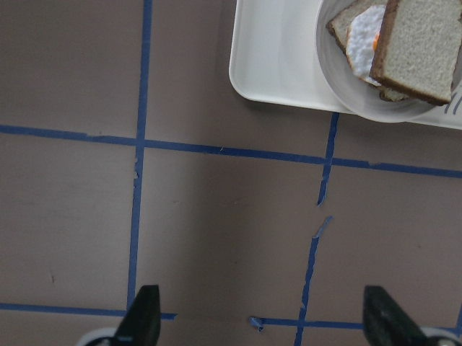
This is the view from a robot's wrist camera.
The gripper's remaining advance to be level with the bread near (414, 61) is 8.9 in.
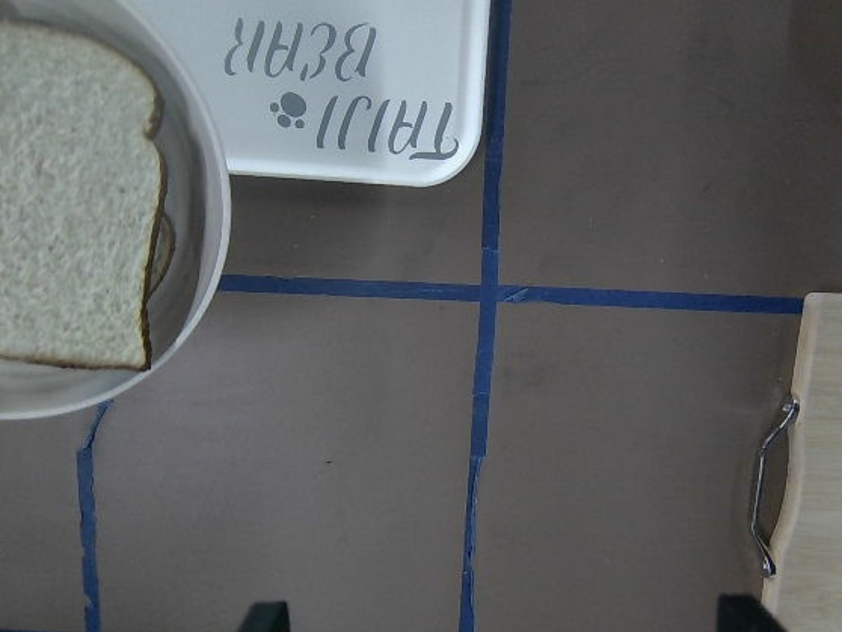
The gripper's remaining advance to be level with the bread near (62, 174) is 4.4 in.
